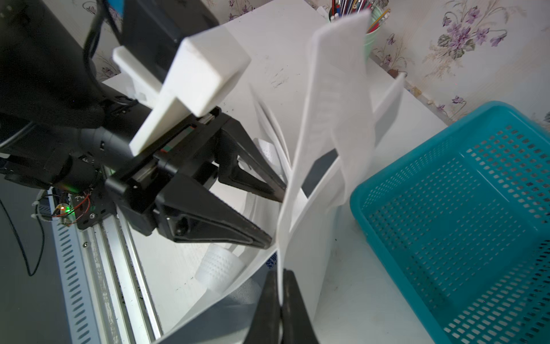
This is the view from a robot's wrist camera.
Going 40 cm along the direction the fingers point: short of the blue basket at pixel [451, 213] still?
No.
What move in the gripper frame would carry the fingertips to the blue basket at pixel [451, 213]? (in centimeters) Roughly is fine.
right by 34; down by 15; forward by 24
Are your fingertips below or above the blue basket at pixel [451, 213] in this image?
Below.
